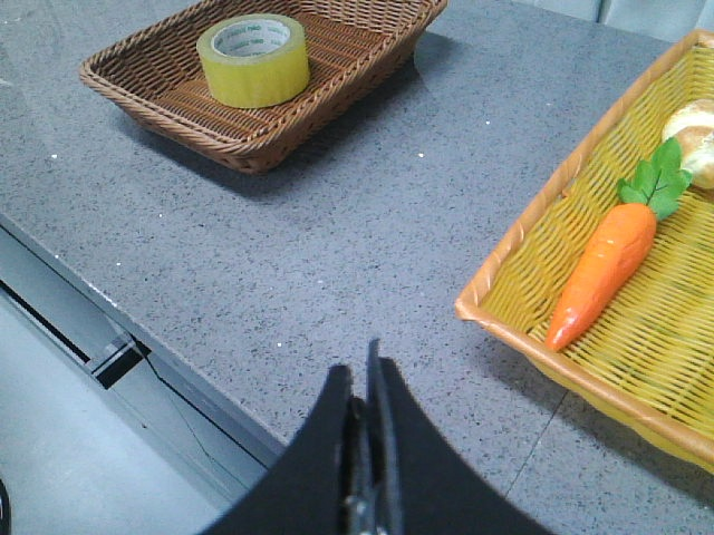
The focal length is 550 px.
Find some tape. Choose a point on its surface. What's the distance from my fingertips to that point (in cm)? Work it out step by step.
Where the fingertips would meet: at (367, 405), depth: about 11.7 cm
Tape: at (259, 39), depth: about 59.6 cm
Ahead = object depth - fingertip depth = 59.6 - 11.7 = 47.9 cm
Right of the fingertips: about -10.4 cm
Down from the fingertips: about -26.4 cm
Straight-line distance = sqrt(ahead^2 + right^2 + down^2) = sqrt(47.9^2 + (-10.4)^2 + (-26.4)^2) = 55.7 cm
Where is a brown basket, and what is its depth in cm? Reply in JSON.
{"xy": [150, 73], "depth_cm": 59.1}
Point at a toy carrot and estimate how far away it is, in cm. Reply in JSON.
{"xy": [620, 242], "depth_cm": 38.6}
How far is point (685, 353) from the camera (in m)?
0.363
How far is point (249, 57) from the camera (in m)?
0.538
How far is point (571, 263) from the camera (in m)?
0.402
